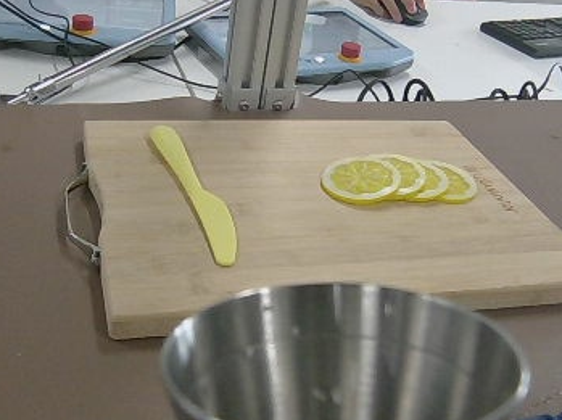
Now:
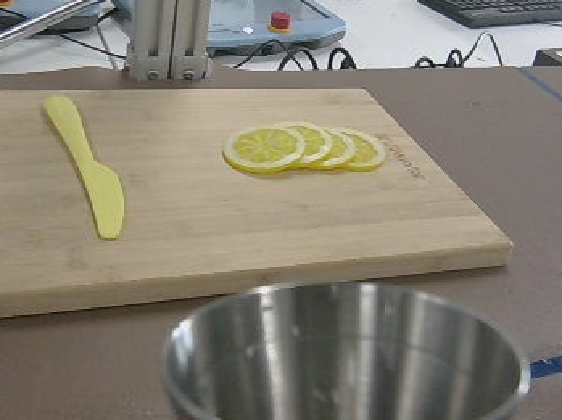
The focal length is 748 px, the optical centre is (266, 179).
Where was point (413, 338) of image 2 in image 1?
moved
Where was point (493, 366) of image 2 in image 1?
on the gripper
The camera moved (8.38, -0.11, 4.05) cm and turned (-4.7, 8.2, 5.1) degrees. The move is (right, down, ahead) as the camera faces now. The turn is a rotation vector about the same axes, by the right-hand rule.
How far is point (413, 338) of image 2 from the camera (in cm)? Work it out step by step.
In image 1: it moved, so can't triangulate
Estimated depth ≈ 13.8 cm
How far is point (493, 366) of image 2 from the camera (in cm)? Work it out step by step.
In image 1: it moves with the camera, so can't triangulate
Estimated depth ≈ 12.6 cm
